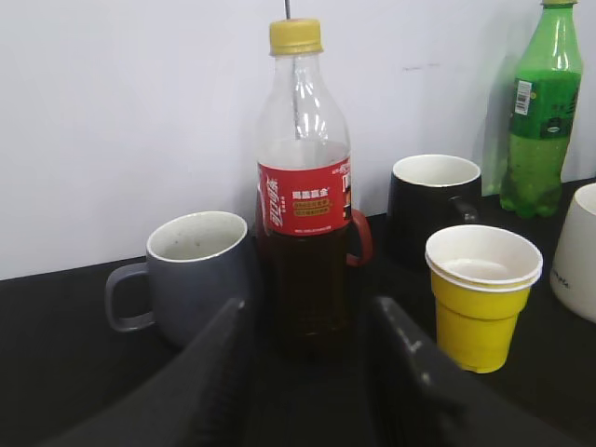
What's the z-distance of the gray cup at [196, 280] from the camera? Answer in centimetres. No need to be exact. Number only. 32
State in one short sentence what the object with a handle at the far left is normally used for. It is a mug, normally used for drinking beverages such as coffee or tea.
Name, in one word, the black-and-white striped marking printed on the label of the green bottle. Barcode
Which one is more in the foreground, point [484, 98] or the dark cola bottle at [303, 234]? dark cola bottle at [303, 234]
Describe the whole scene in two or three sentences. Several cups and mugs stand on a black surface along with a bottle of dark soda and a green bottle. A plain pale wall is behind them. Dark, blurry gripper fingers reach in from the bottom of the view.
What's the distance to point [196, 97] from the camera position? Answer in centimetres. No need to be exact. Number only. 44
